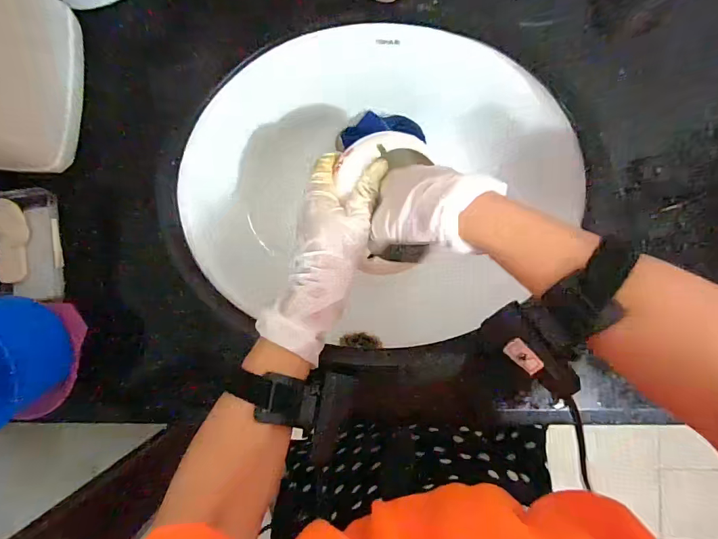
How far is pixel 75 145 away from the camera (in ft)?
1.31

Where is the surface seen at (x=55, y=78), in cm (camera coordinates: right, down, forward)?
(-27.7, -17.2, 37.0)

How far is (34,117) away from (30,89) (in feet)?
0.07

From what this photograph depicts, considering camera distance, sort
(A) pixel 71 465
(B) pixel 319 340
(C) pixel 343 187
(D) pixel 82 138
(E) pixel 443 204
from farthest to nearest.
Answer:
(A) pixel 71 465 > (D) pixel 82 138 > (C) pixel 343 187 > (B) pixel 319 340 > (E) pixel 443 204

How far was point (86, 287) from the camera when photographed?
384 millimetres

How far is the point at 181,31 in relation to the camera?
425mm

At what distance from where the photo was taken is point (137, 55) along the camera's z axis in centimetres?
41.5

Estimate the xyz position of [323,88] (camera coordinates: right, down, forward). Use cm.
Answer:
(-4.9, -23.5, 56.2)

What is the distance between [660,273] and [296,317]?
0.23 metres

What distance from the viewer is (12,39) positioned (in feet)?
1.08

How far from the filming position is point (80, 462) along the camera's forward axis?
1.615ft

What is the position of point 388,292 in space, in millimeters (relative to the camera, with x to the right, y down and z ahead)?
(41, 36, 617)

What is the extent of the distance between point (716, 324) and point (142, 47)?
504mm

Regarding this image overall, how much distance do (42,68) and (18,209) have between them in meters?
0.14

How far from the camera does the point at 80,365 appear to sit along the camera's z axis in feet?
1.20

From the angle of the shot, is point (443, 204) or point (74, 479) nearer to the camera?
point (443, 204)

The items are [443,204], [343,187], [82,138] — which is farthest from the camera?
[82,138]

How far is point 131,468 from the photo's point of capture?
16.71 inches

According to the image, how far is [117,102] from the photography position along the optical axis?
417 mm

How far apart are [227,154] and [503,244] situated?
350 mm

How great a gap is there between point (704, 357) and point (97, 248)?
0.47 m

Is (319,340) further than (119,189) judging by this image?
No

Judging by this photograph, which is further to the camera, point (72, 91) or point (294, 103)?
point (294, 103)
